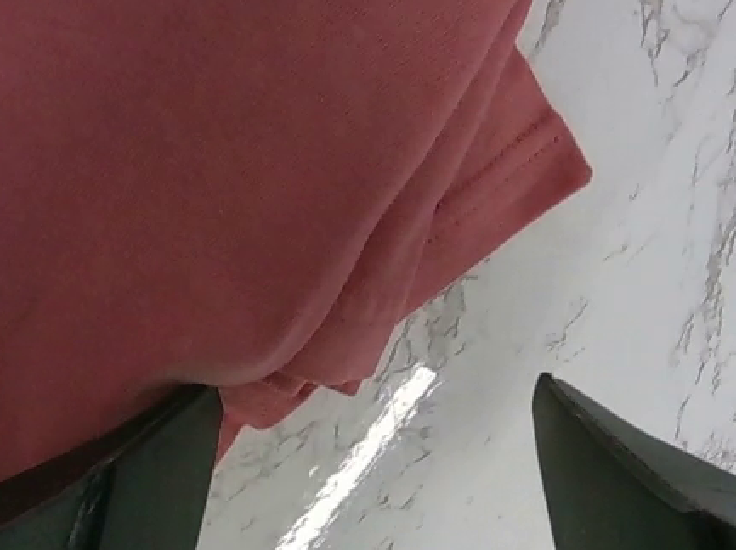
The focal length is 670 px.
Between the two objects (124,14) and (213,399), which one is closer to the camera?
(124,14)

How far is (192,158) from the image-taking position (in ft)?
0.388

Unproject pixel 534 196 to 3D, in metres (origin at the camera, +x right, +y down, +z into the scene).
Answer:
(0.042, -0.020, 0.167)

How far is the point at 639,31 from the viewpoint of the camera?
0.174 meters

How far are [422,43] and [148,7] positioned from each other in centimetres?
4.8

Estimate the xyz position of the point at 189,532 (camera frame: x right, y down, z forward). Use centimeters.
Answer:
(-3.4, 5.0, 12.6)

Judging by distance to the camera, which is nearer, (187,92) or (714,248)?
(187,92)

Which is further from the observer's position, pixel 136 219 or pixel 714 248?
pixel 714 248

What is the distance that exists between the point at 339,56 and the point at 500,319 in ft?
0.300

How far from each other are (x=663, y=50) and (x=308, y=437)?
139 mm

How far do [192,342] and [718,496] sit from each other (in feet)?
0.302

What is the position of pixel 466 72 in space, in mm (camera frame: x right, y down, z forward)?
(19, -40, 133)

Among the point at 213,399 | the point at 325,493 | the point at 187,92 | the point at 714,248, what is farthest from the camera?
the point at 714,248

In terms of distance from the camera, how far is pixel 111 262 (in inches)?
4.68

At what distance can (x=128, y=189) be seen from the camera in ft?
0.382

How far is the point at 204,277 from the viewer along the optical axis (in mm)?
125

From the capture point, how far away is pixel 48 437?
4.87 inches

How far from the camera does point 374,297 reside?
0.481 feet

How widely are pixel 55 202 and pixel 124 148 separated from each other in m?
0.015

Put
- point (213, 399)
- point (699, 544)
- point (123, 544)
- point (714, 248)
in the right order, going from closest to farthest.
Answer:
point (699, 544) → point (123, 544) → point (213, 399) → point (714, 248)

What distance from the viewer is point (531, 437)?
203 mm

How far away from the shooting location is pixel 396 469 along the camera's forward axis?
0.185 m

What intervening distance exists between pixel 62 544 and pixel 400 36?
0.098m
